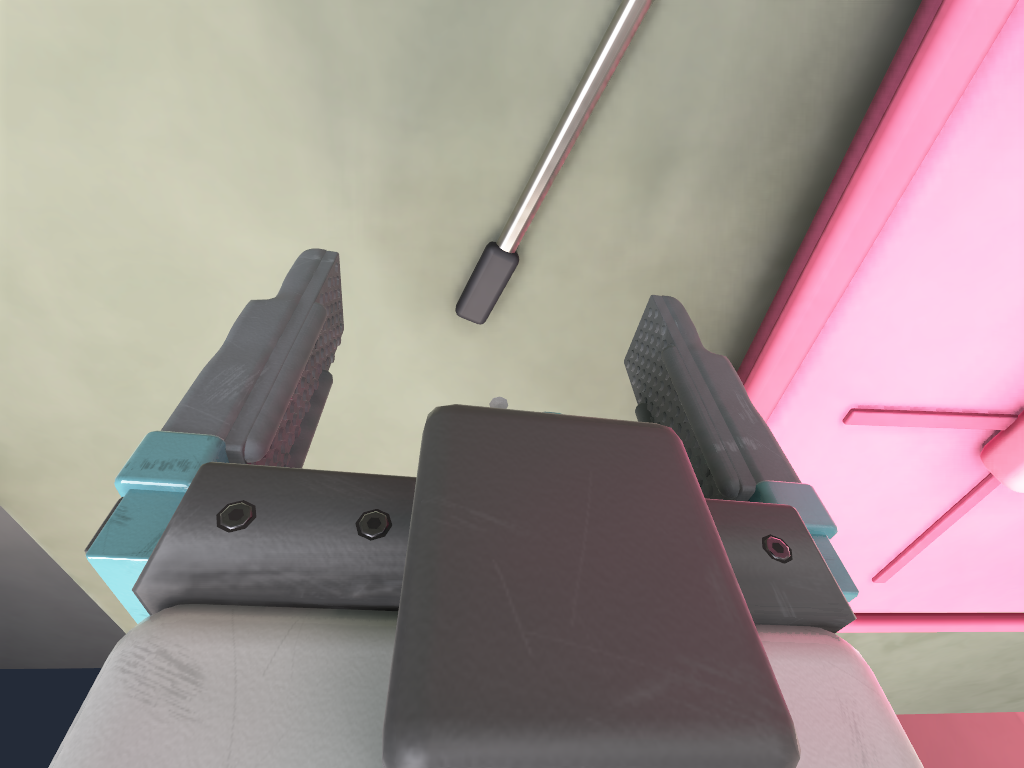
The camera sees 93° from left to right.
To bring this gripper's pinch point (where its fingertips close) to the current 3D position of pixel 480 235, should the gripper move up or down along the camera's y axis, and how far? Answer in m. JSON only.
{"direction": "up", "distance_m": 0.034}

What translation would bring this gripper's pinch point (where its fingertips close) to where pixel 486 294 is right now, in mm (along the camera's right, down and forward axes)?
(-5, -13, 38)

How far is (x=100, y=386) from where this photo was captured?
22.7 centimetres

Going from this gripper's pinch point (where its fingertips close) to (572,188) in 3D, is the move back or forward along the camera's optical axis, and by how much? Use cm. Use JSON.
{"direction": "forward", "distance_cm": 2.1}

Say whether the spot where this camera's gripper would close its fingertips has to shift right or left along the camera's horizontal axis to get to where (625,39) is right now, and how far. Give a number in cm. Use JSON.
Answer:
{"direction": "right", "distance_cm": 3.9}

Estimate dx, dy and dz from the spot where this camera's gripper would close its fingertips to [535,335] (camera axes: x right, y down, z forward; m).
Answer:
(0.016, 0.001, 0.062)

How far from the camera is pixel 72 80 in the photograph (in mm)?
150

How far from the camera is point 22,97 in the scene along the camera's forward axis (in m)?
0.152

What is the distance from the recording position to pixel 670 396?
13.4 centimetres

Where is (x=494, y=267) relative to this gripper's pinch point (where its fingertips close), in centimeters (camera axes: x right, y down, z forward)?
(-0.1, -2.2, 3.1)

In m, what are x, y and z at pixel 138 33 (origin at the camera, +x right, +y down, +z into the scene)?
(-0.109, -0.103, 0.143)

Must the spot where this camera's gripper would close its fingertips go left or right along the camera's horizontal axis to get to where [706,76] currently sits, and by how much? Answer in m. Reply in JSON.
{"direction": "right", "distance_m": 0.067}

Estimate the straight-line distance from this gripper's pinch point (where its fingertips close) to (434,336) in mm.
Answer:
67

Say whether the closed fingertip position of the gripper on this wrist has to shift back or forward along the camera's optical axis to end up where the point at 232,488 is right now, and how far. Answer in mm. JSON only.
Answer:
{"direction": "back", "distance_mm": 89}

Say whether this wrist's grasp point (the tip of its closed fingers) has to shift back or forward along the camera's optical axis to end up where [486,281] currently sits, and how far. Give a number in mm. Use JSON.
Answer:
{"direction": "forward", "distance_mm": 35}

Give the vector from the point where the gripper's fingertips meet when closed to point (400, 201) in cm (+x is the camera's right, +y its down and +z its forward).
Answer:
(-3.5, -4.3, 2.1)

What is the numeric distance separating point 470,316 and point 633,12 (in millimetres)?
112

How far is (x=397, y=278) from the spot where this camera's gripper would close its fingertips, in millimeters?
61
